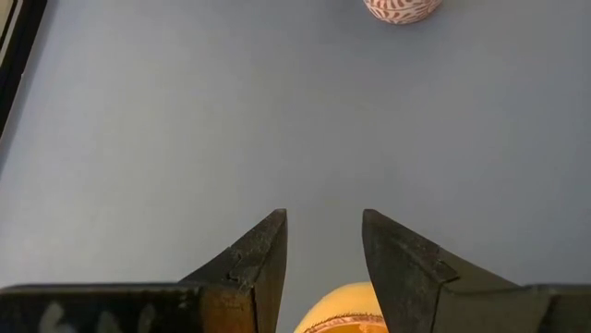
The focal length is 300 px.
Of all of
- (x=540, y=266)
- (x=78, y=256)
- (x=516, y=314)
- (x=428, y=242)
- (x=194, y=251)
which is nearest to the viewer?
(x=516, y=314)

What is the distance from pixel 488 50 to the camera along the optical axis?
0.717 feet

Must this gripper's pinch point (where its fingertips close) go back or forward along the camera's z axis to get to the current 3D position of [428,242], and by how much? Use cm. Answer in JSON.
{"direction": "back", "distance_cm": 3.2}

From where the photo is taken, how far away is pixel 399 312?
7.7 cm

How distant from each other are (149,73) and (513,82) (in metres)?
0.31

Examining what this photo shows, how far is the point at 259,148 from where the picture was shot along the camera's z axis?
25.0 centimetres

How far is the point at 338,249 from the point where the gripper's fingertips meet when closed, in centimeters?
12.6

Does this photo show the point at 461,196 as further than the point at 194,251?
No

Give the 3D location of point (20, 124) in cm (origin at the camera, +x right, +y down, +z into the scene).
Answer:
(-29.2, -4.7, 31.1)

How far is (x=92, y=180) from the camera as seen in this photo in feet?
0.93

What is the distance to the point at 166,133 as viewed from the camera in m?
0.27

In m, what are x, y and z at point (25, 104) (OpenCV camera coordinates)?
(-0.289, -0.069, 0.313)

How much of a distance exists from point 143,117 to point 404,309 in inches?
11.00

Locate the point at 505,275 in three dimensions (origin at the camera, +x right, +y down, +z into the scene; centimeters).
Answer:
(14.0, 7.1, 20.0)

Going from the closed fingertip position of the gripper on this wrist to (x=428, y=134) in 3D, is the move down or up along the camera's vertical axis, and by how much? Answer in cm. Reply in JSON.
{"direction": "up", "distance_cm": 4.5}

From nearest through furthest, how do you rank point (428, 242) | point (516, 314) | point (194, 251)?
point (516, 314) < point (428, 242) < point (194, 251)

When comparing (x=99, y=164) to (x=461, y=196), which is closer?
(x=461, y=196)

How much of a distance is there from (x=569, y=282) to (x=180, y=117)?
316 millimetres

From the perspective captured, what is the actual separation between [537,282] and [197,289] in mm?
242

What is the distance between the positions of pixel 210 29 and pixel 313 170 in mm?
164

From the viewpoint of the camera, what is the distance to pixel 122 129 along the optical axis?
0.28 metres

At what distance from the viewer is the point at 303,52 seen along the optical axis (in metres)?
0.25

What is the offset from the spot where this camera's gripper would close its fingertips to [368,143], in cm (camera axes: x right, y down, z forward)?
(4.4, -3.9, 12.1)

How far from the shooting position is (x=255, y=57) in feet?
0.85

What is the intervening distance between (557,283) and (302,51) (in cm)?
24.7

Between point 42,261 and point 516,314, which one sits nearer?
point 516,314

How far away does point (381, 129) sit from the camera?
0.23m
